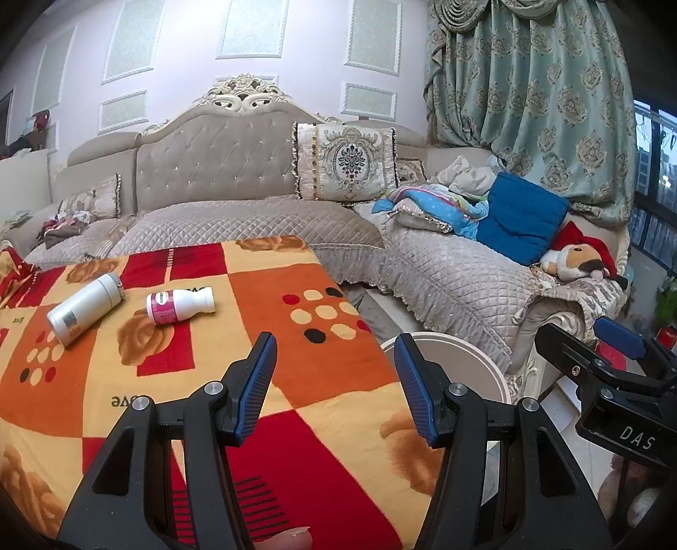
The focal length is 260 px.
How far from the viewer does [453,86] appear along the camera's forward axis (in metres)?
1.46

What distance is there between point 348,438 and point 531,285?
855mm

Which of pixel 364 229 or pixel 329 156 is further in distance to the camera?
pixel 329 156

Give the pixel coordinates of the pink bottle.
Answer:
[179,303]

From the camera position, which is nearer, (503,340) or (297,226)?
(503,340)

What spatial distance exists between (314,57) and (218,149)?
3.384 ft

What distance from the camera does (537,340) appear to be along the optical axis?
0.366ft

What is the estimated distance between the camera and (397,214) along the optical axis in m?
1.20

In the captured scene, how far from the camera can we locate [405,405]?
0.847 ft

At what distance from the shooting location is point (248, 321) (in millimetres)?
369

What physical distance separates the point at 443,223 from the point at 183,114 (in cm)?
174.3

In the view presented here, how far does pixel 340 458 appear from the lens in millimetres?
200

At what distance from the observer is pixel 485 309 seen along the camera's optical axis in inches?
28.69

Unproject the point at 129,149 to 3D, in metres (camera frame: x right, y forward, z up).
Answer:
(-1.417, 1.213, 0.871)

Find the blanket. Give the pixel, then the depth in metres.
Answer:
(339, 406), 0.254 metres

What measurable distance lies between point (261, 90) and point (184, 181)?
2.689 feet

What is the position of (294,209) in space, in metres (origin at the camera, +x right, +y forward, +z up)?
(-0.208, 1.304, 0.346)

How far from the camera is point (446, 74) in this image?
146.5 cm

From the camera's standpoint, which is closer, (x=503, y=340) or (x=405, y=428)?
(x=405, y=428)
